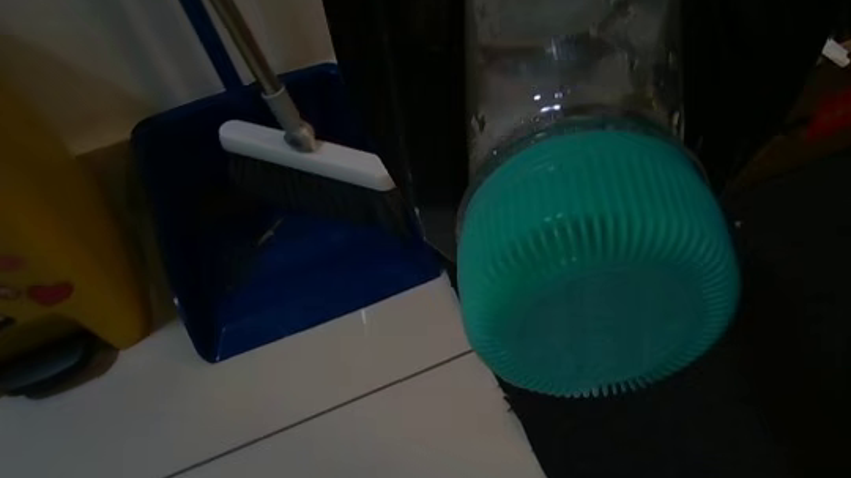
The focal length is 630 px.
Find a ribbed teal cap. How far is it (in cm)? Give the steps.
Location: (601, 276)
Edge pixels: (459, 284), (731, 239)
Apparent span = √((731 − 459)² + (284 − 239)²) = 276 px
True span ≈ 2.9 cm
Depth = focal length × true span / apparent span = 630 × 2.9 / 276 = 6.6 cm
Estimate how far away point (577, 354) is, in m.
0.070
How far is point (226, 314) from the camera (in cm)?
65.5
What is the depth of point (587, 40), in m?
0.070
